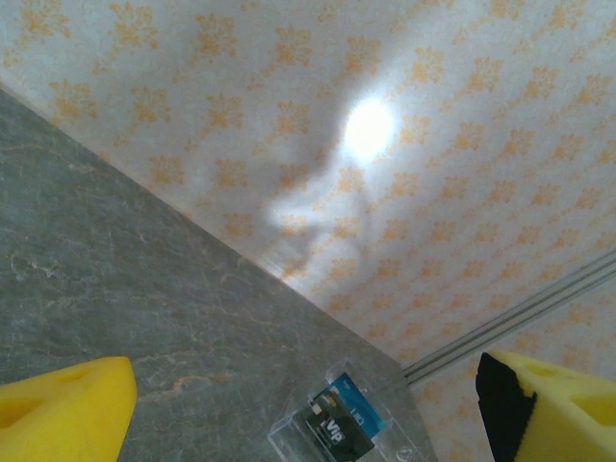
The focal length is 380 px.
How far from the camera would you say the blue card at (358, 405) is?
18.4 in
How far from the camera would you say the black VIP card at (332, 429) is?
18.0 in
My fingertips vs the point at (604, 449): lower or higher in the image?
Higher
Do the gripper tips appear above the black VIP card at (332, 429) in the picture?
Yes
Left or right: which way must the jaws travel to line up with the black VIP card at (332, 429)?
Right
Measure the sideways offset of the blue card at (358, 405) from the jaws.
Right by 2.5 in
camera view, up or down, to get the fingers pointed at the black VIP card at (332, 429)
Down
